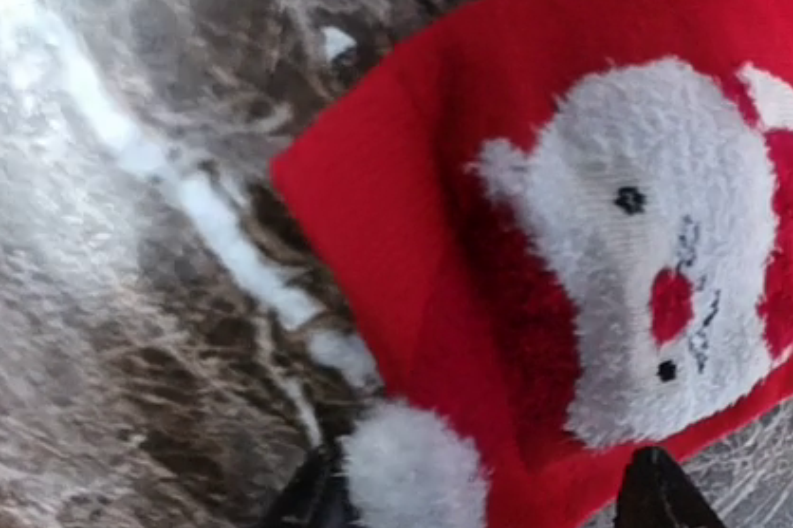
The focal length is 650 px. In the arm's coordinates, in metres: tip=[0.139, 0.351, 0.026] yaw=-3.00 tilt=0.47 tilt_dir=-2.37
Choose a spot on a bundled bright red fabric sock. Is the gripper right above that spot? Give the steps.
Bundled bright red fabric sock: pixel (663, 183)
Going straight down, the gripper lands at: (490, 482)
Offset right in the image ≈ 0.021 m
Offset up in the image ≈ 0.037 m
Image right, in the arm's axes = (cos(yaw), sin(yaw)) = (cos(-3.00), sin(-3.00)) = (-0.990, -0.141)
Image up, in the arm's axes = (-sin(yaw), cos(yaw)) = (0.141, -0.990)
Move = offset right * image right + offset up * image up = 0.021 * (-0.990, -0.141) + 0.037 * (0.141, -0.990) = (-0.016, -0.040) m
Target = tip + move = (0.139, 0.351) + (-0.016, -0.040) = (0.123, 0.311) m
Length of the move = sqrt((-0.016)^2 + (-0.040)^2) = 0.043 m
Lined up (within 0.02 m)? 0.043 >= 0.02, so no
